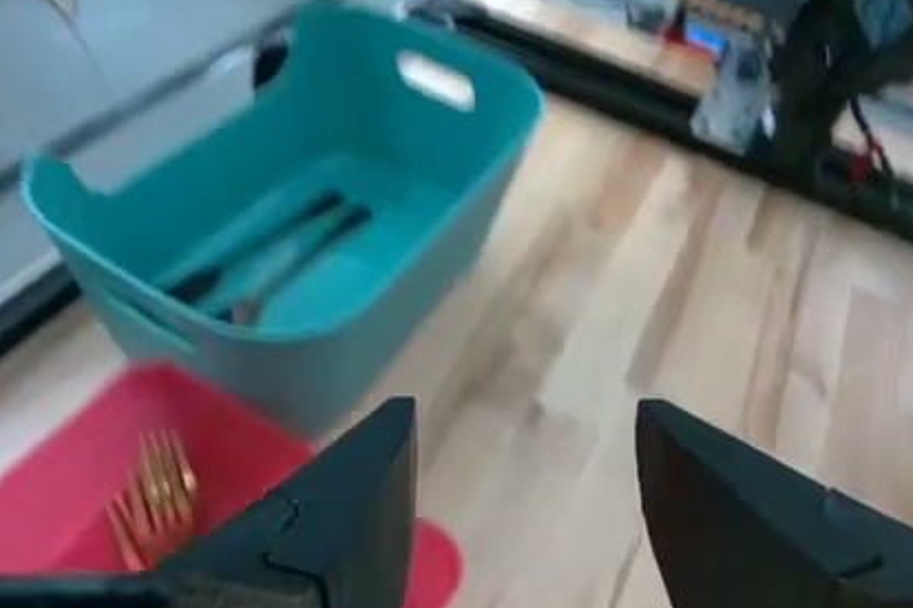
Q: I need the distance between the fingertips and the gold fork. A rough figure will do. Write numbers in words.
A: Thirty centimetres.
